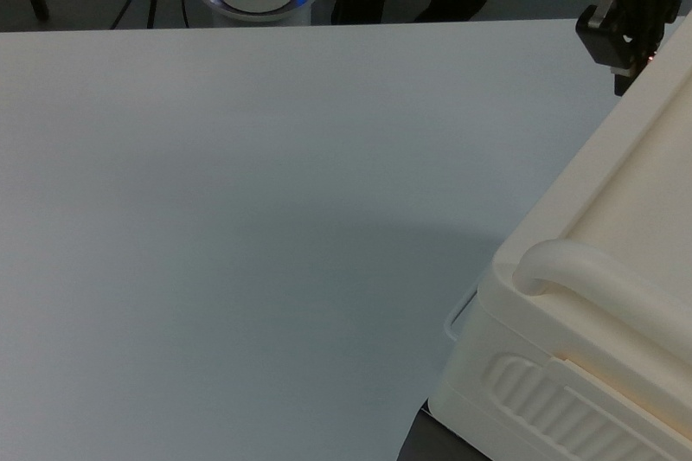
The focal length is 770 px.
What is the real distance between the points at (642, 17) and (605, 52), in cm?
3.4
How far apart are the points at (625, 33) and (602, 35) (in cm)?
4.7
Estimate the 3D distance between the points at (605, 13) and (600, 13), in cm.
0.5
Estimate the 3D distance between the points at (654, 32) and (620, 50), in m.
0.06
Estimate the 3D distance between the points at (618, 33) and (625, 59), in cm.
3.0
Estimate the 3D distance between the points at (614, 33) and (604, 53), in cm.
4.0
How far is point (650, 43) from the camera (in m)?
0.61
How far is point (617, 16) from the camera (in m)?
0.58
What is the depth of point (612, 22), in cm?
54.3
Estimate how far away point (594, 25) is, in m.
0.55
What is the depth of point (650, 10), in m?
0.57
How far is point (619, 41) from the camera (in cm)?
56.1
